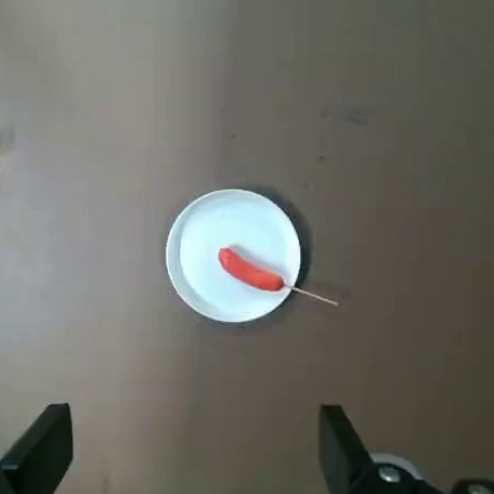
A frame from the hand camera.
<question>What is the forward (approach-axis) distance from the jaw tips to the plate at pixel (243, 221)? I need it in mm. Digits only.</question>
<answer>431</answer>
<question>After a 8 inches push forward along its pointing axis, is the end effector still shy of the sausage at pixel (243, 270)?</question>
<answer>yes</answer>
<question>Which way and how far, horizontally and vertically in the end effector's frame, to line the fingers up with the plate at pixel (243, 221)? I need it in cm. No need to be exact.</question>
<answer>right: 4, then up: 6</answer>
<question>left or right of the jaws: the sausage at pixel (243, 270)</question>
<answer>right</answer>
